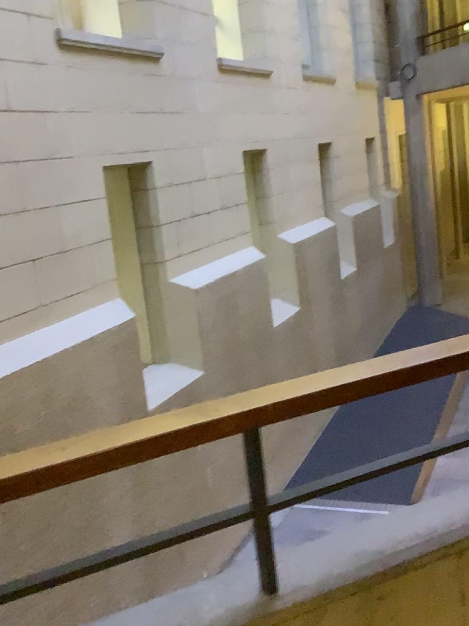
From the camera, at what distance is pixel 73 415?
5.45 feet

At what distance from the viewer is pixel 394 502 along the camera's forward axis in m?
2.06

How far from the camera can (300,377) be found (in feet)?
6.02

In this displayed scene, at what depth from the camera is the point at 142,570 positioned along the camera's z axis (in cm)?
177

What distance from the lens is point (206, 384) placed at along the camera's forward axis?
184cm

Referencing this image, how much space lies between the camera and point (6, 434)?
1584mm

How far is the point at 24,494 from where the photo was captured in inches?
59.5

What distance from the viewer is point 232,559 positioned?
6.12 ft

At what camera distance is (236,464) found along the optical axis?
5.70ft

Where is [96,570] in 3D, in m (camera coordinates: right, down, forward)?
(-0.28, 0.52, 1.65)

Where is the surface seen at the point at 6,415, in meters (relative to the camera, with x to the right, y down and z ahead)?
(-0.45, 0.20, 1.59)

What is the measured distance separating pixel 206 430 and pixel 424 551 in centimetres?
66

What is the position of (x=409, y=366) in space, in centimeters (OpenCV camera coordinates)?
(41, 12, 188)
